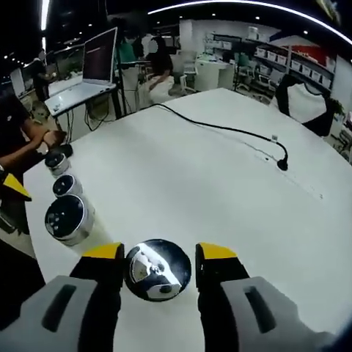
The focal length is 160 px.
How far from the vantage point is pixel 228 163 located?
0.368 meters

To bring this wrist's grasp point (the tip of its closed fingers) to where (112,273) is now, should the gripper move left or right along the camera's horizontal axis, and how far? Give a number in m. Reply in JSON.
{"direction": "left", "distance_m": 0.028}

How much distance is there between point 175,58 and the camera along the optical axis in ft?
6.475

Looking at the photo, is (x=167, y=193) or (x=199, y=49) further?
(x=199, y=49)

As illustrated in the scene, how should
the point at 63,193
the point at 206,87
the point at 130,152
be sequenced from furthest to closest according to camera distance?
the point at 206,87, the point at 130,152, the point at 63,193

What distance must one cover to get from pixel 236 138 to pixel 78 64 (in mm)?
3026

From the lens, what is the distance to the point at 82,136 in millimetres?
1700

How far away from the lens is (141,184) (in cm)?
31.1

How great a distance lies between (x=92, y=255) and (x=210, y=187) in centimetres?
27.0

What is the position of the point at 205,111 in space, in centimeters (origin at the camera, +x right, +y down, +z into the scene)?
(12.5, -26.3, 58.3)

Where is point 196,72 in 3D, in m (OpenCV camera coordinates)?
(0.449, -2.023, 2.520)

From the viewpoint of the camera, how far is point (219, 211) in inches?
10.83

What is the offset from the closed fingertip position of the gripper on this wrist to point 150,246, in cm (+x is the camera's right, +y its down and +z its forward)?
(-1.6, 0.0, -1.7)

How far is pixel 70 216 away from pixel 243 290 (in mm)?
153

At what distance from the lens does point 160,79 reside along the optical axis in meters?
1.743

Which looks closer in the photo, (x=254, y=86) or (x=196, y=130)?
(x=196, y=130)

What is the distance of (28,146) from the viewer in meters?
0.471

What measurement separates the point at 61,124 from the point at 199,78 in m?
2.719

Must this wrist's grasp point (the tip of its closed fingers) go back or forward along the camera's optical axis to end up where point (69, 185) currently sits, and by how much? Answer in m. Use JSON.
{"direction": "forward", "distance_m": 0.061}

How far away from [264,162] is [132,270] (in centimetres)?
41.4

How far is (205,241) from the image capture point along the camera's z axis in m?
0.234

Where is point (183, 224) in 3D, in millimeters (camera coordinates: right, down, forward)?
(14, 83, 255)

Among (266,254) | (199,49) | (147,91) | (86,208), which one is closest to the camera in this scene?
(86,208)

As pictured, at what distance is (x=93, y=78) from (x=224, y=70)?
3.474m

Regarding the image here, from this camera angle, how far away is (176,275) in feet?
0.315

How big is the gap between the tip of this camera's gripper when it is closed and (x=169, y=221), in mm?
132

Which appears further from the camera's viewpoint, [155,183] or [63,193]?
[155,183]
